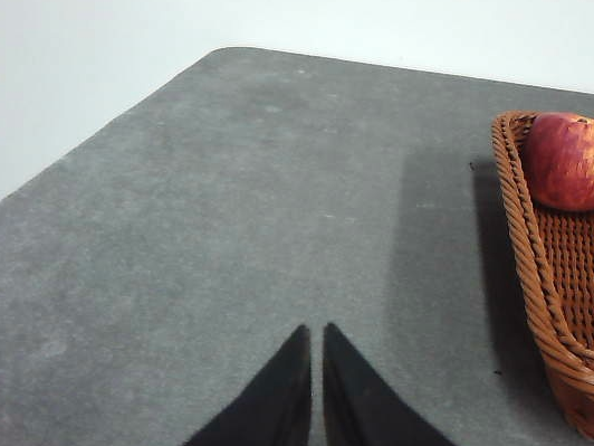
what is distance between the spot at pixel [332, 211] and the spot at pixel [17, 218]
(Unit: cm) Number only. 21.6
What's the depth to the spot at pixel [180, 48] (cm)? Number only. 72.8
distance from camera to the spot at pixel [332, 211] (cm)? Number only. 38.2
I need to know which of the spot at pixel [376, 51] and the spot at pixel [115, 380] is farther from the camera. spot at pixel [376, 51]
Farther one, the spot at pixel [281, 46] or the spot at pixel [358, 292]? spot at pixel [281, 46]
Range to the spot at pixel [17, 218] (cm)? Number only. 34.9
